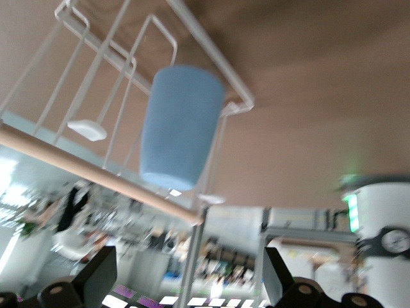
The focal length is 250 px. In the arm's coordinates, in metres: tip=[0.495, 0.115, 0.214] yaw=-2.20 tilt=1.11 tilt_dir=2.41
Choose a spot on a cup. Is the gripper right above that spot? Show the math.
Cup: pixel (181, 125)
Spot straight below the gripper: (238, 21)
Gap right in the picture ≈ -0.032 m
Gap up in the picture ≈ -0.016 m
Picture right, in the arm's axes = (cos(yaw), sin(yaw)) = (cos(-2.20), sin(-2.20)) = (-0.589, -0.808)
Picture up, in the arm's axes = (-sin(yaw), cos(yaw)) = (0.808, -0.589)
Move = gap right · picture right + gap up · picture up = -0.032 · (-0.589, -0.808) + (-0.016) · (0.808, -0.589) = (0.006, 0.035) m
Target = tip + move = (0.495, 0.115) + (0.006, 0.035) = (0.501, 0.150) m
Distance to move = √(0.006² + 0.035²) = 0.036 m
Lined up (within 0.02 m)? 0.036 ≥ 0.02, so no
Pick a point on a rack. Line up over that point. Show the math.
Rack: pixel (219, 61)
Spot straight below the gripper: (238, 21)
Gap right in the picture ≈ -0.015 m
Gap up in the picture ≈ -0.052 m
Picture right, in the arm's axes = (cos(yaw), sin(yaw)) = (cos(-2.20), sin(-2.20)) = (-0.589, -0.808)
Picture up, in the arm's axes = (-sin(yaw), cos(yaw)) = (0.808, -0.589)
Move = gap right · picture right + gap up · picture up = -0.015 · (-0.589, -0.808) + (-0.052) · (0.808, -0.589) = (-0.033, 0.043) m
Target = tip + move = (0.495, 0.115) + (-0.033, 0.043) = (0.462, 0.158) m
Distance to move = √((-0.033)² + 0.043²) = 0.054 m
Already lined up (within 0.02 m)? 0.054 ≥ 0.02, so no
